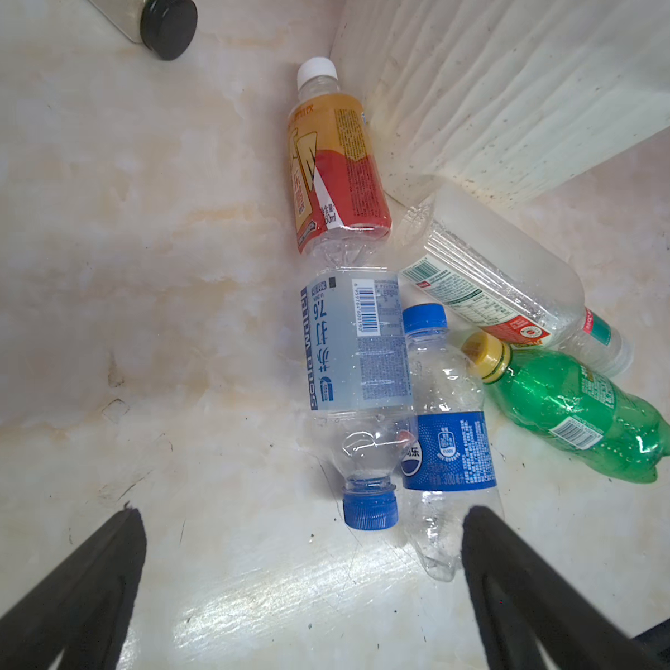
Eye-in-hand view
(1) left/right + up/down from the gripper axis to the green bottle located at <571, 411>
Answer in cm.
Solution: 17.9 cm right and 7.1 cm down.
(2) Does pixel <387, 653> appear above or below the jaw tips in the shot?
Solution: Below.
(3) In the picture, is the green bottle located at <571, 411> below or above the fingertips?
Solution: Above.
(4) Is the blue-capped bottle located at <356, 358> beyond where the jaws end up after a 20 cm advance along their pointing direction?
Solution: No.
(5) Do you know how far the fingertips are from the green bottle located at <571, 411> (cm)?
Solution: Approximately 23.4 cm.
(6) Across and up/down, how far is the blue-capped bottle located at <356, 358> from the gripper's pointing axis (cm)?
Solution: 3.3 cm right and 2.3 cm down.
